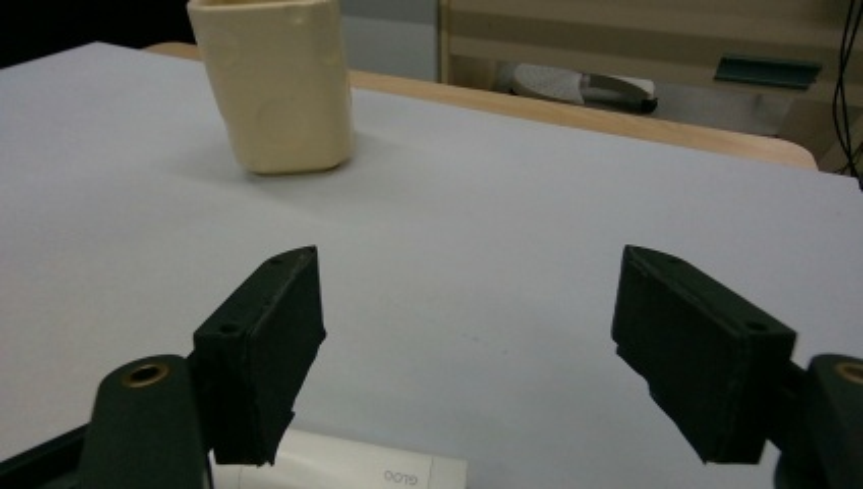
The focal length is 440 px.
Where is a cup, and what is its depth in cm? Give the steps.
Position in the image: (271, 45)
Edges: (212, 90), (347, 74)
Span in pixels = √((347 - 212)² + (90 - 74)²) = 136 px
Physical span ≈ 8.2 cm
Distance = focal length · physical span / span in pixels = 440 · 8.2 / 136 = 26.5 cm
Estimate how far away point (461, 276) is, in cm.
23.1
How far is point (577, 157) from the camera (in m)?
0.32
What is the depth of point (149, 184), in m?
0.31
